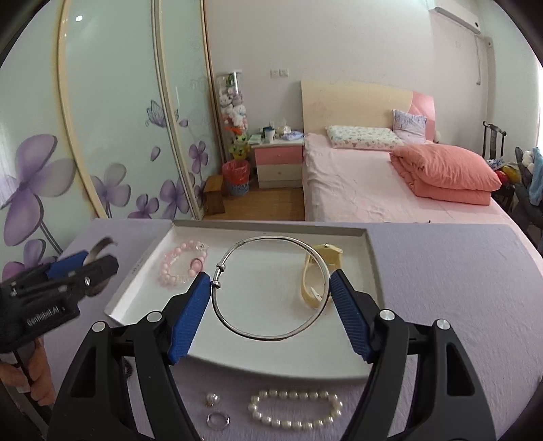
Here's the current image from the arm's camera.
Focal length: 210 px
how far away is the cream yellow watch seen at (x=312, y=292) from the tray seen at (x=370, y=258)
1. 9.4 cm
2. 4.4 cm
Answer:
1
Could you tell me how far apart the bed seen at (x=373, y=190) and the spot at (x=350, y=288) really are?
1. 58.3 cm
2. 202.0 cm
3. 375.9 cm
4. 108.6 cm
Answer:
4
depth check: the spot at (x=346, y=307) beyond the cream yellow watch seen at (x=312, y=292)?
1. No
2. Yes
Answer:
1
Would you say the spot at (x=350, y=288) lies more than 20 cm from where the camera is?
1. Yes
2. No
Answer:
2
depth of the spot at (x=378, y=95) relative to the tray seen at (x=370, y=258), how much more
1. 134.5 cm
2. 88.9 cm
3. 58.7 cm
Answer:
1
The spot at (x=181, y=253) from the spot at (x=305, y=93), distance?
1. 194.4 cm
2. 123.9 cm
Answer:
1
